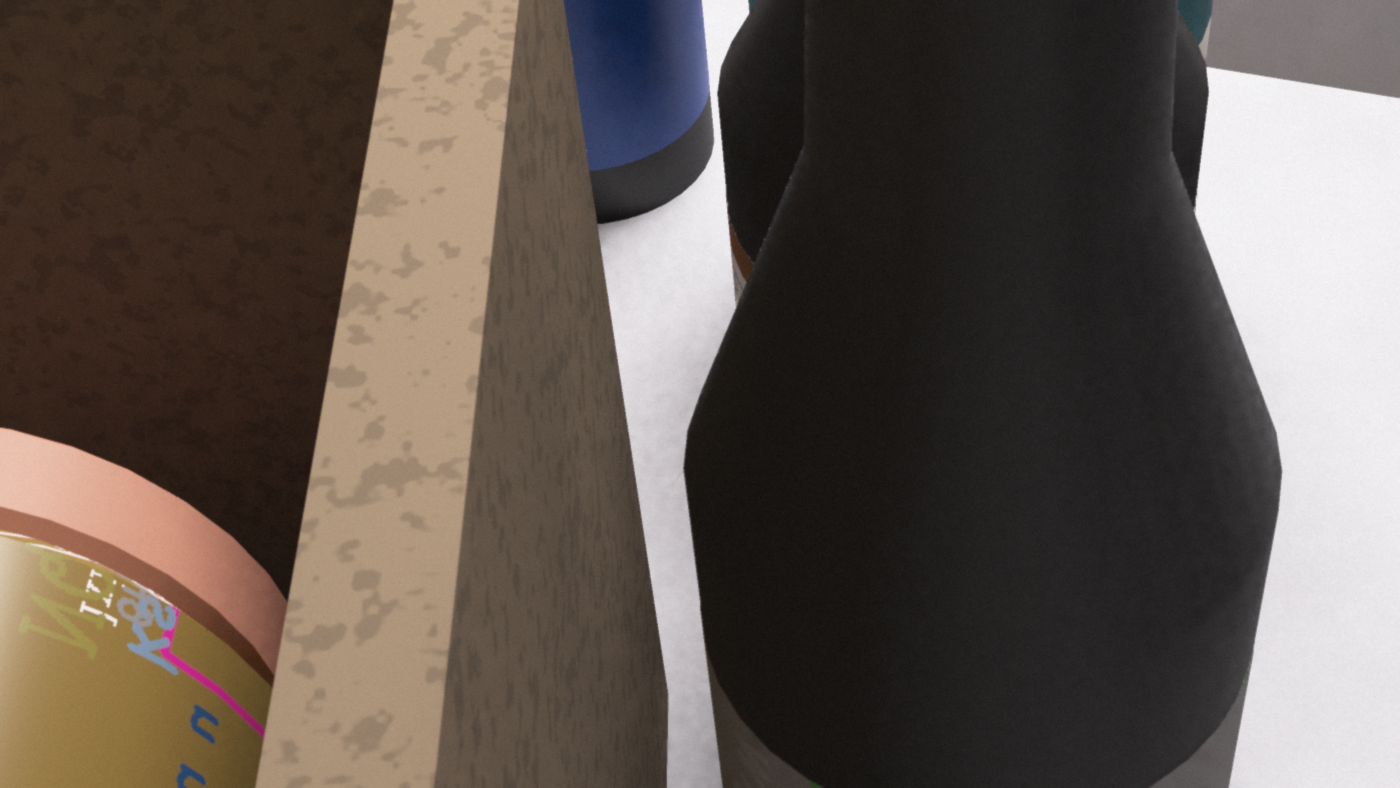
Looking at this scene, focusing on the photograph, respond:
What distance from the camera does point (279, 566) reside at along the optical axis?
1.050ft

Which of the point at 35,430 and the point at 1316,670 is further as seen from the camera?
the point at 1316,670

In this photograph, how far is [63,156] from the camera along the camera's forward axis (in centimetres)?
26.2

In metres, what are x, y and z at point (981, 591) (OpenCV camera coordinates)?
(0.025, 0.018, 0.190)

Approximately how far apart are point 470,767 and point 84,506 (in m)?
0.083

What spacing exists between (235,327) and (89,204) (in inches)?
1.04

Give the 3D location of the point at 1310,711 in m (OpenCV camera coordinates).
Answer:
(0.102, 0.053, 0.354)

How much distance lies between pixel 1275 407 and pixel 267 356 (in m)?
0.202

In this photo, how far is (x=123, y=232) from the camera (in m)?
0.271

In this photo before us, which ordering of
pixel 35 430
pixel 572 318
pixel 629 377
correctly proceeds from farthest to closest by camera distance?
pixel 629 377
pixel 35 430
pixel 572 318

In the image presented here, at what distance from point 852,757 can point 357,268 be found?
6.8 centimetres

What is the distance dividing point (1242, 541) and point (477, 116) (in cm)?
8.4

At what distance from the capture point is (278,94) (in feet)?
0.836

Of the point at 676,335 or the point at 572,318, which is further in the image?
the point at 676,335

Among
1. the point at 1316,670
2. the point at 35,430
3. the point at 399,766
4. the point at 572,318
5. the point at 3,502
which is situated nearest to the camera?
the point at 399,766

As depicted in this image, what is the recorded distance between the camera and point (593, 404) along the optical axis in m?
0.272

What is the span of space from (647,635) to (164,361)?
0.089 metres

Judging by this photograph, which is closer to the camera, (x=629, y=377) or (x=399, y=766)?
(x=399, y=766)

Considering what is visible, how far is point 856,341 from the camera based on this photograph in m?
0.184

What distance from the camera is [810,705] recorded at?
207mm

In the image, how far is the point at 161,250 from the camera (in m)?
0.273

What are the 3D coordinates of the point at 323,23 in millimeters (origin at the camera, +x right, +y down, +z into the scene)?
(-44, -43, 247)

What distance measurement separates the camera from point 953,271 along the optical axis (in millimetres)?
176
